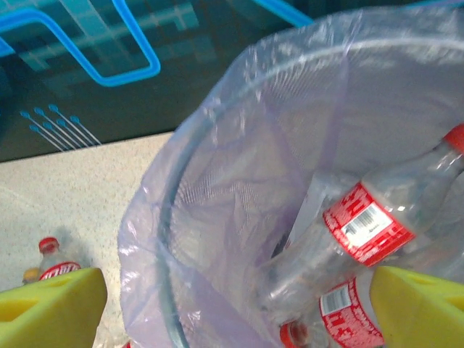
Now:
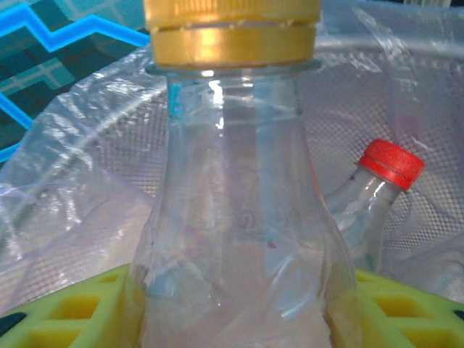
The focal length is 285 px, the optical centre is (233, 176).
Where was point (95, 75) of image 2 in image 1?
[274, 38]
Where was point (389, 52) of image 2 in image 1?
out of view
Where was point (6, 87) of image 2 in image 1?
[143, 21]
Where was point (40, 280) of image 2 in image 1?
[215, 168]
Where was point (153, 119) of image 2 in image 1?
[302, 77]
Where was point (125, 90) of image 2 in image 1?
[291, 53]
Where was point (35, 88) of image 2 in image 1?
[165, 27]
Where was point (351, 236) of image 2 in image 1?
[425, 188]
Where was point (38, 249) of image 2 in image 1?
[221, 148]
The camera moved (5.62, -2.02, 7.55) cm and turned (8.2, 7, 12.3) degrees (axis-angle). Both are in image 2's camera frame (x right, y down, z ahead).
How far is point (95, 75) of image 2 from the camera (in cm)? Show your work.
Match in image 1: (274, 38)
Lens distortion: small
With the camera's turn undone = (274, 38) rotated by (-8.2, -7, -12.3) degrees = (214, 84)
Shift in x = 214 - 95 = 119 px
Pixels from centre = 214 - 233 = -19 px
Depth = (focal length * move right - pixels from centre * move ahead) / shift = (285 * 5.62 - (-19) * 7.55) / 119 = (1601.7 - (-143.45)) / 119 = 1745.15 / 119 = 14.7 cm
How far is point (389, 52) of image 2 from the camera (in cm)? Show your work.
Match in image 1: out of view, so can't triangulate
Estimated depth ≈ 12.3 cm
